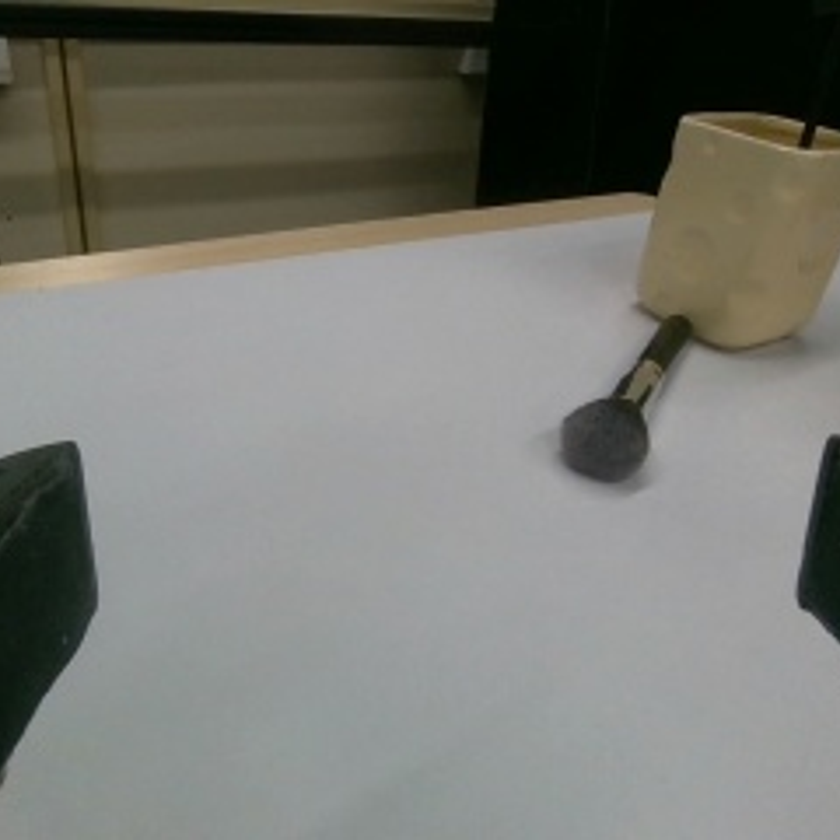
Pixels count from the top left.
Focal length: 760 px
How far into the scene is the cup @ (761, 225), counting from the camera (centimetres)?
The cup @ (761, 225) sits about 37.4 centimetres away.

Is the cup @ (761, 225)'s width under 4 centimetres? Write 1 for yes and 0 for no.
0

